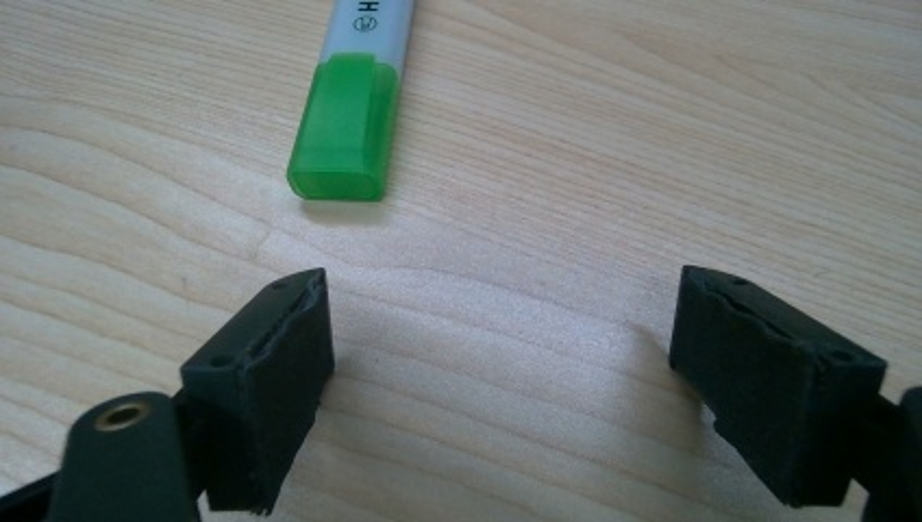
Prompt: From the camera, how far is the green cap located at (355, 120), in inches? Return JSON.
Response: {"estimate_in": 4.8}

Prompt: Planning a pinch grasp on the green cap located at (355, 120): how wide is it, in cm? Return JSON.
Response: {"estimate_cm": 2.3}

